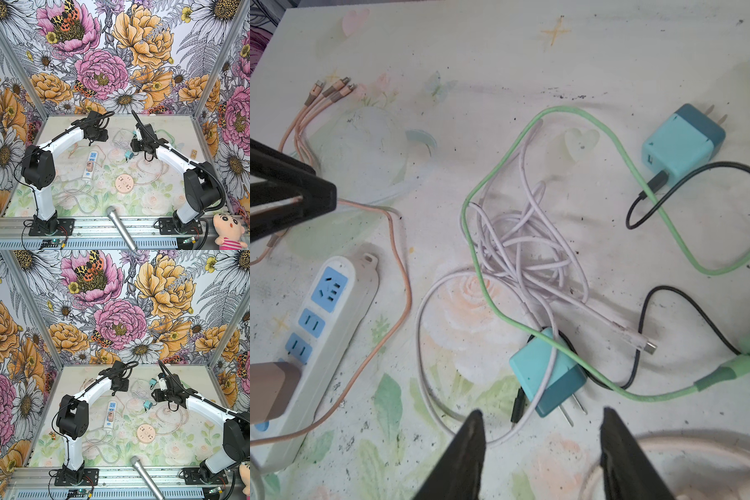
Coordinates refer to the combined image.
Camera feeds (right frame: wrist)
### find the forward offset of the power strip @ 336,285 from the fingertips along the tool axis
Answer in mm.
171 millimetres

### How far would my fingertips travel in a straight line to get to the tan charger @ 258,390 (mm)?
264 millimetres

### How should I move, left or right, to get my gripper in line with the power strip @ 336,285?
left

